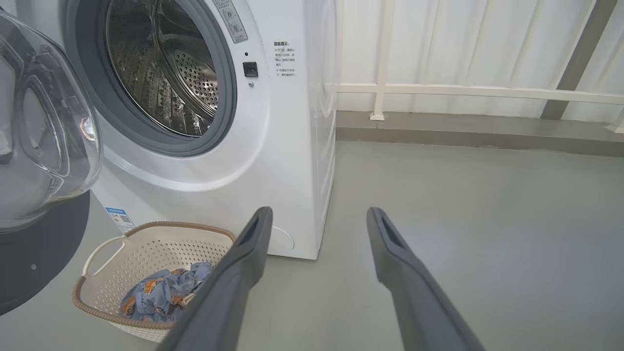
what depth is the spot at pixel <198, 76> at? 24.7 in.
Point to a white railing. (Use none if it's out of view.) <463, 91>
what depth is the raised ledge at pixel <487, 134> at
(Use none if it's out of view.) 39.2 in.
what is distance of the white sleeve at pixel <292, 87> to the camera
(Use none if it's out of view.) none
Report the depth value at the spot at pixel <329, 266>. 22.3 in.
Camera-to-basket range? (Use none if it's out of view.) 19.8 in.
